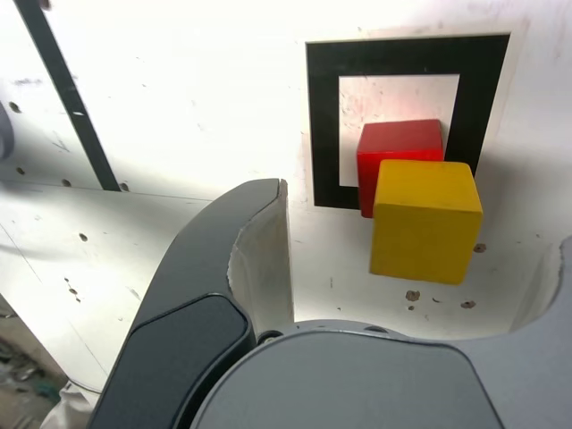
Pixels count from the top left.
Compute the depth of the red cube at (398,140) in camera coordinates. Answer in cm. No need to be exact. Tell me briefly.
Estimated at 18 centimeters.

Before I do anything, I need to know how wide the yellow cube at (428,219) is. Answer in cm. No need to be exact. Tell me briefly.
About 4 centimeters across.

Please tell me the depth of the black strip at (71,97) as seen from the camera. Answer in cm. No need to be exact. Answer in a sentence.
It's roughly 25 centimeters from the lens.

